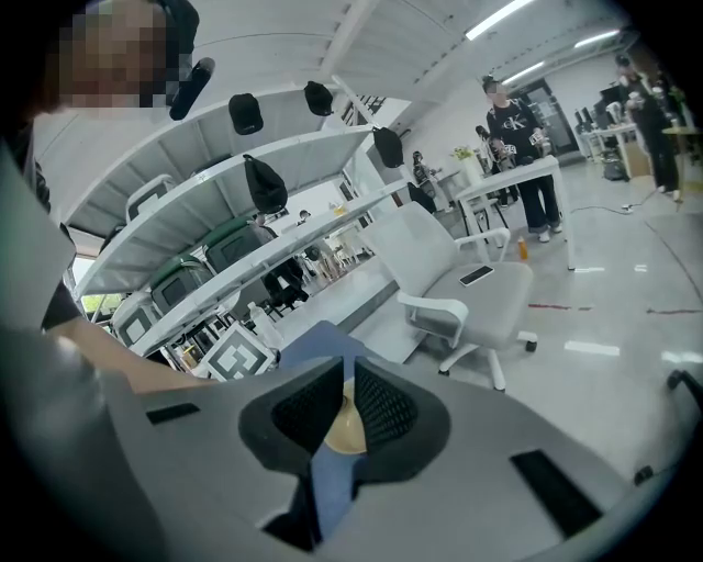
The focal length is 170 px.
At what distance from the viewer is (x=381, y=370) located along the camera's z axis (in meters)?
0.085

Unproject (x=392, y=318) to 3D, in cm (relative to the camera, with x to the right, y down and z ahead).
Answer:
(32.4, 33.9, 127.4)

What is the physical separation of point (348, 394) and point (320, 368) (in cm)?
18.1

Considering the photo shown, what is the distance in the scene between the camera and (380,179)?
1.392 metres

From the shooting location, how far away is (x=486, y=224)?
2.152 meters

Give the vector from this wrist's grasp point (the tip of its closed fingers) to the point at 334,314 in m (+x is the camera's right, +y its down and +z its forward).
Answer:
(-0.070, 0.114, 0.607)

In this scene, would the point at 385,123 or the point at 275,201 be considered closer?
the point at 275,201

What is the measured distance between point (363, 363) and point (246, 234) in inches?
31.89

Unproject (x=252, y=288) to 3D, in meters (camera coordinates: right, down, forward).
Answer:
(-0.908, 0.107, 1.373)

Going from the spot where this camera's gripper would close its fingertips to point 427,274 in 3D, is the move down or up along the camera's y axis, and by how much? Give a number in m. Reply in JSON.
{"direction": "up", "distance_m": 0.060}

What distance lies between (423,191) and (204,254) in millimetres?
1232

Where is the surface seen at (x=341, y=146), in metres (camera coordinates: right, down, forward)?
(-0.071, -0.851, 0.919)

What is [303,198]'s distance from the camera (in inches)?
137.46

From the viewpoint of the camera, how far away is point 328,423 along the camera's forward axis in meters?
0.083

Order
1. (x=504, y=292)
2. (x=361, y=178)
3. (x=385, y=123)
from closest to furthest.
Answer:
1. (x=504, y=292)
2. (x=361, y=178)
3. (x=385, y=123)

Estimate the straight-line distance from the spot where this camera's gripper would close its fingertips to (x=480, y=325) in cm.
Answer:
57.5

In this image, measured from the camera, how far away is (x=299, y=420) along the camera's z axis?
0.061m

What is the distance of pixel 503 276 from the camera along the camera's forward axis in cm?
55.3

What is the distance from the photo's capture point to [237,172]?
2.010 feet

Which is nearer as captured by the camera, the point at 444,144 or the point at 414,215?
the point at 414,215

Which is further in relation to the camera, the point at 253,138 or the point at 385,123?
the point at 385,123

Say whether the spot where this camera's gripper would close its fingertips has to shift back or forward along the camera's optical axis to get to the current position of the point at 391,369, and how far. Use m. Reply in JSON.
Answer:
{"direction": "back", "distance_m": 0.021}

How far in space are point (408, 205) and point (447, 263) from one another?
0.386 m

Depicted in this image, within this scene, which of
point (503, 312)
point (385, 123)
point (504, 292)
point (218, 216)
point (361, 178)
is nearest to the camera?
point (503, 312)

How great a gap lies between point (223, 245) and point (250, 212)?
0.557 meters

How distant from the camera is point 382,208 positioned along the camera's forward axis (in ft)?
4.584

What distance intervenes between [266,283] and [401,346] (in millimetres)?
1630
